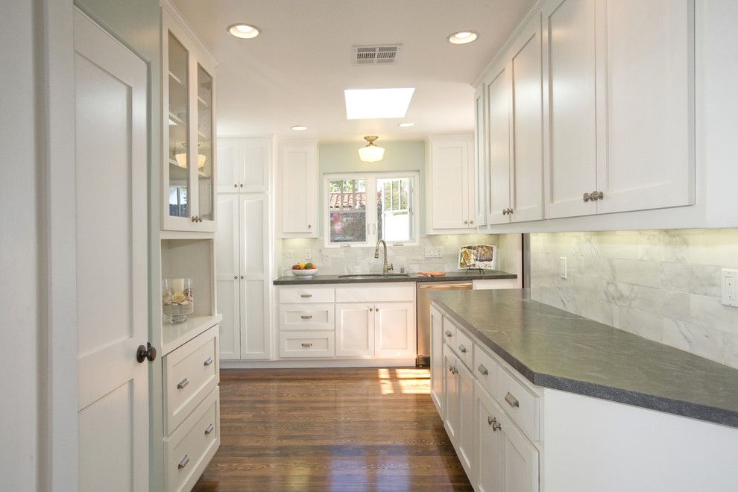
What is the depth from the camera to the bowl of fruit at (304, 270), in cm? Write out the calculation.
Edges: (291, 270), (317, 268)
Actual size across the view ≈ 28.2 cm
Size in the image = √((317 − 291)² + (270 − 268)²) = 26 px
Focal length ≈ 420 px
Distance from the camera = focal length × actual size ÷ size in the image = 420 × 28.2 ÷ 26 = 455.5 cm
